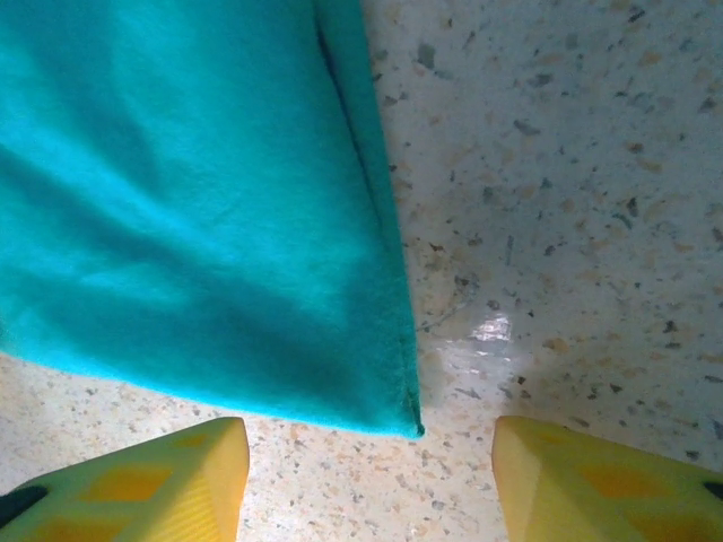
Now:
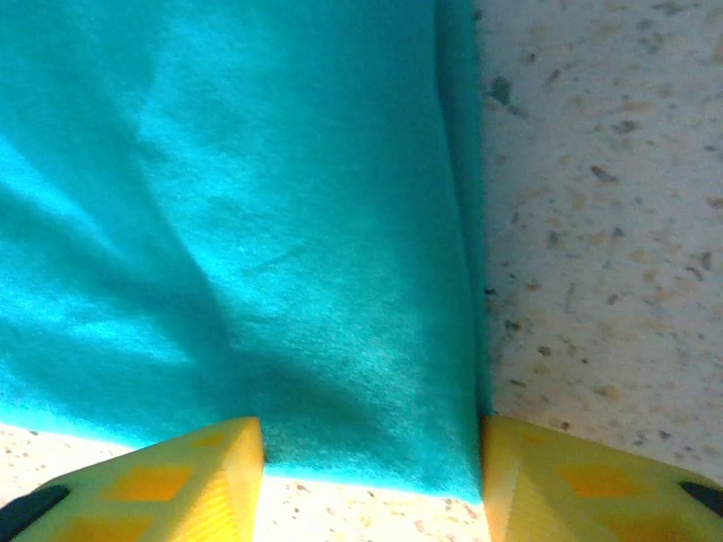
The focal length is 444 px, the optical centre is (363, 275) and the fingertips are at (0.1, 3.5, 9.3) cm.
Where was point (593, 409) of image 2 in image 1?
[544, 363]
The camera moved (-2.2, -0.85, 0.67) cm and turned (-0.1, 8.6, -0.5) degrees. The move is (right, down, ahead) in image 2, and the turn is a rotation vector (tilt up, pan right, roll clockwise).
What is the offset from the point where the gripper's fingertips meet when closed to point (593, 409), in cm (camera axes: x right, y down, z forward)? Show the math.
Match in image 1: (544, 363)
Lens distortion: small
Without the rotation = (544, 363) rotated by (0.1, -8.6, 0.5) degrees = (469, 359)
Shift in x = 469 − 593 = -124 px
Pixels from centre = 469 − 363 = 106 px
Depth = (focal length × move right − pixels from centre × move ahead) ÷ shift = (444 × (-2.2) − 106 × 0.67) ÷ (-124) = (-976.8 − 71.02) ÷ (-124) = -1047.82 ÷ (-124) = 8.5 cm
Right of the camera = (x − centre x) × depth ÷ focal length = (593 − 363) × 8.5 ÷ 444 = 4.4 cm
Down from the camera = (y − centre y) × depth ÷ focal length = (409 − 275) × 8.5 ÷ 444 = 2.6 cm
From the fingertips = (right, down, depth) − fingertips = (4.4, 2.6, 8.5) − (0.1, 3.5, 9.3) = (4.3, -0.9, -0.8) cm
Between the fingers? maybe
